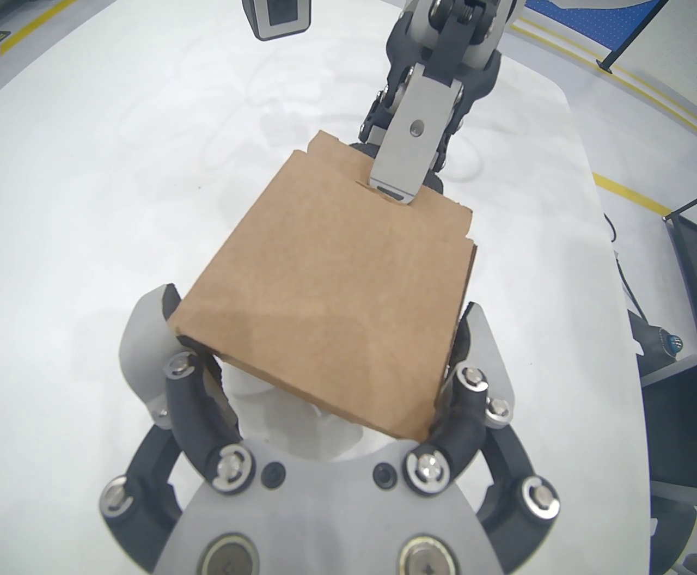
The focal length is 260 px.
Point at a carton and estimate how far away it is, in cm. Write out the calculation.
Position in the image: (332, 306)
Edge pixels: (237, 226), (452, 340)
Size in the image = √((452 − 237)² + (340 − 226)²) = 243 px
Real size ≈ 9.7 cm
Depth = focal length × real size ÷ size in the image = 260 × 9.7 ÷ 243 = 10.4 cm
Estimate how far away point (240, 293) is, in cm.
9.4
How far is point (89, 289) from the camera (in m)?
0.141
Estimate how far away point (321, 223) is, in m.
0.106
